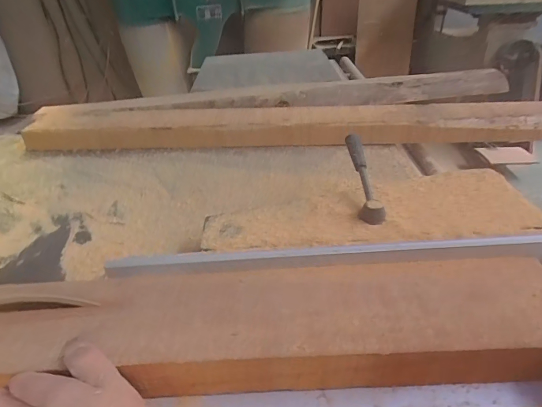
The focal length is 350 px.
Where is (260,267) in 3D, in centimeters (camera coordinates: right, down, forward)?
(-1.2, 7.3, 40.3)

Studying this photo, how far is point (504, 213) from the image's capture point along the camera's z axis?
47.6 centimetres

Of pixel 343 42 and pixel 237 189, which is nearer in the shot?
pixel 237 189

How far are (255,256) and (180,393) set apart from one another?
15.6 centimetres

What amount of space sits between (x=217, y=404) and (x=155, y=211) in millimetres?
353

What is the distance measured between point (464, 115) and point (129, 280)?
0.723 metres

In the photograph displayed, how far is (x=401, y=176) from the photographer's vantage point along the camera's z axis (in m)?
0.680

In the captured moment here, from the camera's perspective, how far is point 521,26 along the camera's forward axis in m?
1.845

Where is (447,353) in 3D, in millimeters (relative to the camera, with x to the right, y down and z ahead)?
(160, 136, 320)

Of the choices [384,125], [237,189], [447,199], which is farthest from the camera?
[384,125]

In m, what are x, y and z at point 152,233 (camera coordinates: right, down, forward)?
(-0.191, 0.049, 0.564)

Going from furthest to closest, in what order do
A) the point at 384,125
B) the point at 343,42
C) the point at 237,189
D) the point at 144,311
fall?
the point at 343,42 > the point at 384,125 > the point at 237,189 > the point at 144,311

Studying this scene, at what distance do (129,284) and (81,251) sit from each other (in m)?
0.189

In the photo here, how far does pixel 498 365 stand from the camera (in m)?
0.338

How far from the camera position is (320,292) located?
1.242 feet

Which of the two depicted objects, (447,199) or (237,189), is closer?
(447,199)

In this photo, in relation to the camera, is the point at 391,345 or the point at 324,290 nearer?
the point at 391,345

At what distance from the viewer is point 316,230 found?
46.9 cm

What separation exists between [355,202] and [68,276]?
424mm

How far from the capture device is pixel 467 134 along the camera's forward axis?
0.751 meters

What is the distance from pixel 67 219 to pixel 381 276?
0.525 metres

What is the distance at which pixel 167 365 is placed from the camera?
1.053 feet

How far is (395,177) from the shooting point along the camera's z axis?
2.223 ft
